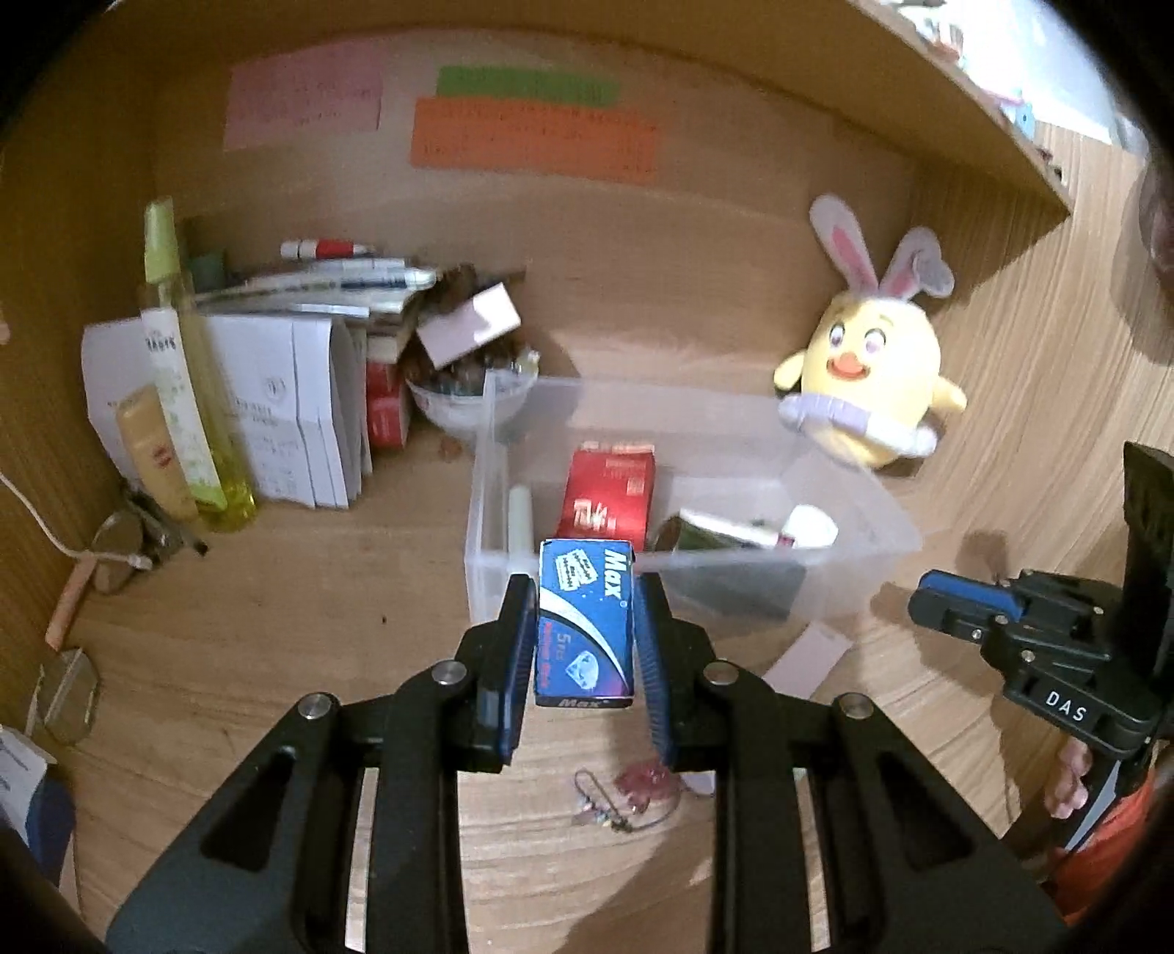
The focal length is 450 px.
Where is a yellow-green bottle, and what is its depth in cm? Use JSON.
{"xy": [213, 485], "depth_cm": 21.7}
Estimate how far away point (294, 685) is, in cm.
17.4
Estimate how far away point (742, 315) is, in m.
0.430
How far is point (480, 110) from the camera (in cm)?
26.5
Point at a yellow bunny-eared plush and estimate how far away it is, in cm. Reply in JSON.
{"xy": [874, 352], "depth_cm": 34.4}
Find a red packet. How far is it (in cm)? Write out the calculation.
Position in the image: (609, 481)
Opposite edges: (567, 484), (650, 499)
Span in the image = sqrt((650 - 567)^2 + (499 - 484)^2) = 84 px
True span ≈ 5.5 cm
Distance from the camera = focal length * true span / span in the image = 450 * 5.5 / 84 = 29.5 cm
